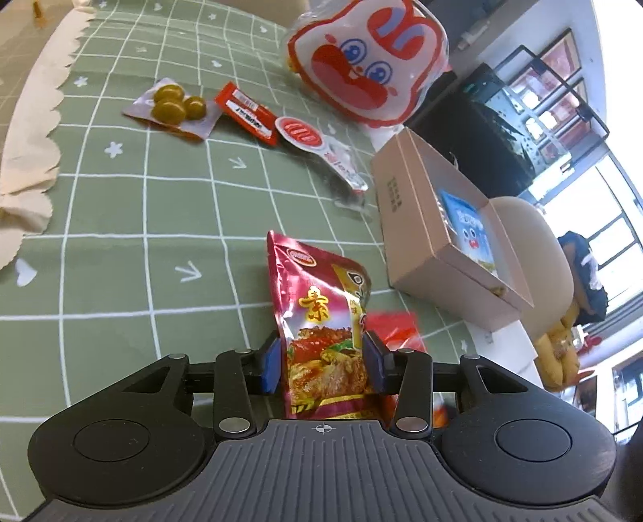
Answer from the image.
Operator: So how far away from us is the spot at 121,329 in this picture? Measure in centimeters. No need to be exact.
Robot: Somewhere near 12 cm.
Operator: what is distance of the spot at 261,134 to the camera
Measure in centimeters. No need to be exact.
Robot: It's about 25 cm away.
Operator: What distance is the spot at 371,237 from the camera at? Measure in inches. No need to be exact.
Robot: I'd estimate 11 in.
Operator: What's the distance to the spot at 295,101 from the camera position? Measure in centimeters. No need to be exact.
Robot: Estimated at 34 cm.
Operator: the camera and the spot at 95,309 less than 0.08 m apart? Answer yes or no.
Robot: No.
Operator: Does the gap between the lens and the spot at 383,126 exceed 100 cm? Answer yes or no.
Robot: No.
